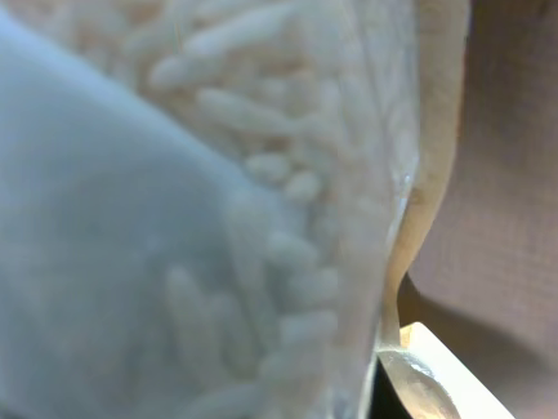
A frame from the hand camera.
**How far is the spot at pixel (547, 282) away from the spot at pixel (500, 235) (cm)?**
2.0 cm

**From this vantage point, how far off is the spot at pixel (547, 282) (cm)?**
10.5 cm

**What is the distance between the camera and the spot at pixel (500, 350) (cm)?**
11.2 cm

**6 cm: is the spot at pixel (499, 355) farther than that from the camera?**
yes

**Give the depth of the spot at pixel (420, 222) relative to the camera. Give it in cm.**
9.7 cm

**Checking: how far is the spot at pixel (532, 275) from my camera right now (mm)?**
104 mm

